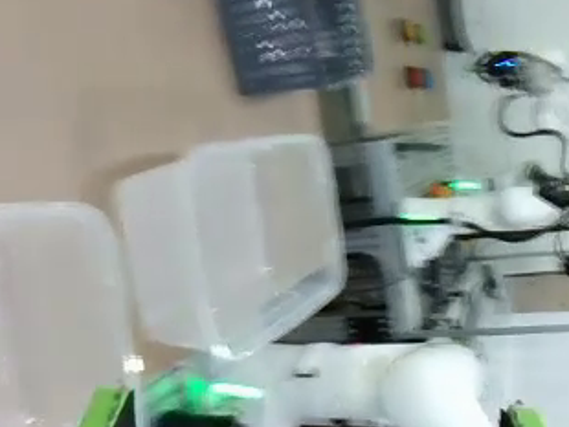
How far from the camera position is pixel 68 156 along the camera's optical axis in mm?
597

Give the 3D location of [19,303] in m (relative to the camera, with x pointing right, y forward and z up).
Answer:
(-0.223, 0.526, -0.074)

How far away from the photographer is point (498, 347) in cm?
196.6

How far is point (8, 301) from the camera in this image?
0.517 m

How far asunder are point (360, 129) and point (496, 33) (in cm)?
160.0

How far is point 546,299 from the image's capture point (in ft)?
7.070

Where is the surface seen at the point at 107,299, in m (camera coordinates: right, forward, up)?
(-0.137, 0.499, -0.066)

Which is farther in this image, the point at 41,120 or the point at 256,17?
the point at 256,17

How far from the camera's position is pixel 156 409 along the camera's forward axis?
892mm

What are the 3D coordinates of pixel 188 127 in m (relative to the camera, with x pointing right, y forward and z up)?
(-0.113, 0.778, 0.102)

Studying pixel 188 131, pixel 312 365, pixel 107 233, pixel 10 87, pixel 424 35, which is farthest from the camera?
pixel 424 35

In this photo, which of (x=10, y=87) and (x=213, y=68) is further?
(x=213, y=68)

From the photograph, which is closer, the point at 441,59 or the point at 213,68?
the point at 213,68

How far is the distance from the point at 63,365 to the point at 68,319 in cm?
4.2

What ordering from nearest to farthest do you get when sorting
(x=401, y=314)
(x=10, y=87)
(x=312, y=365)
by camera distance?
(x=10, y=87) < (x=312, y=365) < (x=401, y=314)

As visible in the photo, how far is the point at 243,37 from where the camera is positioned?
2.736 ft

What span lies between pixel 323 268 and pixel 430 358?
224 millimetres

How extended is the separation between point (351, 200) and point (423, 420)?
4.237ft

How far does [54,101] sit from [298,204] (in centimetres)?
49.7

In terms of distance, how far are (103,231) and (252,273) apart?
16.35 inches

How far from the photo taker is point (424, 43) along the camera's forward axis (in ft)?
8.491

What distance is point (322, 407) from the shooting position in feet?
3.025

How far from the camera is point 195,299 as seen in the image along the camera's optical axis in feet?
1.962
